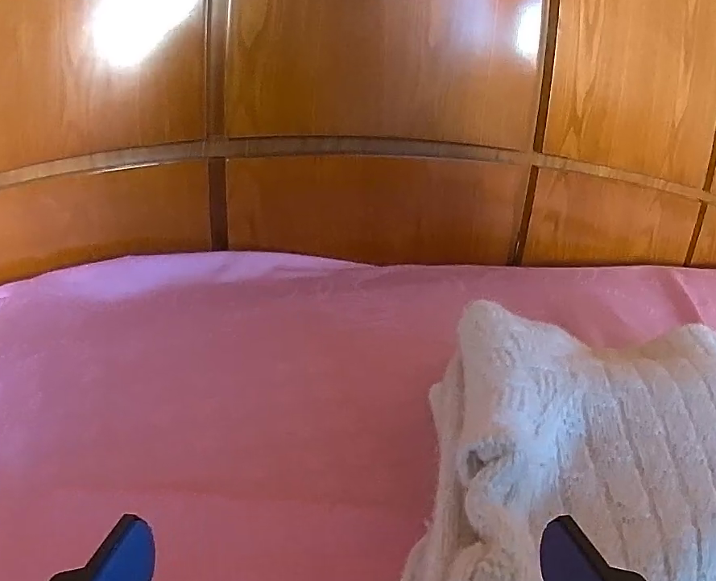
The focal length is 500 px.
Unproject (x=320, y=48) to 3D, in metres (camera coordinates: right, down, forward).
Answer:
(-0.041, -0.277, 0.517)

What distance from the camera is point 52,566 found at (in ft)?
0.642

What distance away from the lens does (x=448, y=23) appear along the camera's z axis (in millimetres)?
534

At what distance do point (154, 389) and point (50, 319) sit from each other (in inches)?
7.45

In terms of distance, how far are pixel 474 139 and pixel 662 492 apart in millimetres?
513

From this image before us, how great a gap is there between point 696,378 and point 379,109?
450 millimetres

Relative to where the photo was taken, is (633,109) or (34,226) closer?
(34,226)

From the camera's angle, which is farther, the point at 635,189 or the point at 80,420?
the point at 635,189

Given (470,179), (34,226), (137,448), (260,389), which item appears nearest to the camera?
(137,448)

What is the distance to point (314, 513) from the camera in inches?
9.87

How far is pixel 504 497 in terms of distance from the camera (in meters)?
0.175

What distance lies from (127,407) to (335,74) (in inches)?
16.36

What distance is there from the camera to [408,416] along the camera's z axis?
337 mm

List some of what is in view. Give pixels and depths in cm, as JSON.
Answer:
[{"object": "pink bedspread", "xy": [66, 413], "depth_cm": 31.0}, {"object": "white knitted garment", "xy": [615, 477], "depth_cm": 18.9}, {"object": "glossy wooden wardrobe", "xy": [268, 49], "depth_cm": 50.2}]

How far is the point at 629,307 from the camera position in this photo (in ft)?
1.818

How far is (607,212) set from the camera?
70.2cm

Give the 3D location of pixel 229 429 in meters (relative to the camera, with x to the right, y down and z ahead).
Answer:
(-0.085, 0.089, 0.311)

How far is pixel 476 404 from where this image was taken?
0.216 meters
